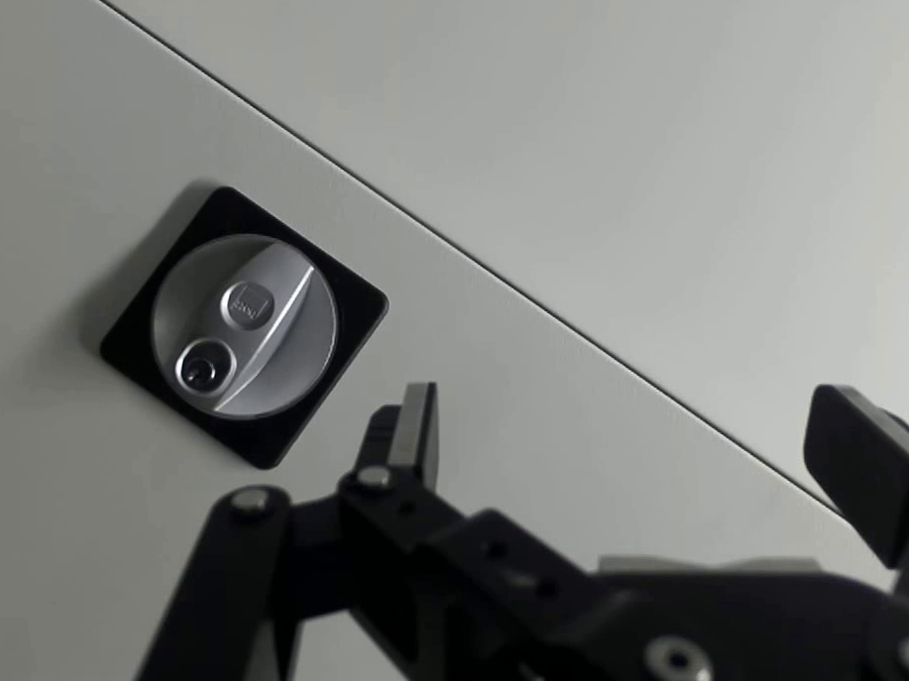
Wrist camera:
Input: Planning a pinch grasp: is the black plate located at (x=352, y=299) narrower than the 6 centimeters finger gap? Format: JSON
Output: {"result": false}
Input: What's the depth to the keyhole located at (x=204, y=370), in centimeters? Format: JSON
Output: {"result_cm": 27.1}
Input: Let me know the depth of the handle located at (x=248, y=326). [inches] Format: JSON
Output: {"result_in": 10.8}
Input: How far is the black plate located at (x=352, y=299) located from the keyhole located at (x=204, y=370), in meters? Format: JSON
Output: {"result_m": 0.065}
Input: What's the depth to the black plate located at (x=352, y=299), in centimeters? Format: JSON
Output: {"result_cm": 29.0}
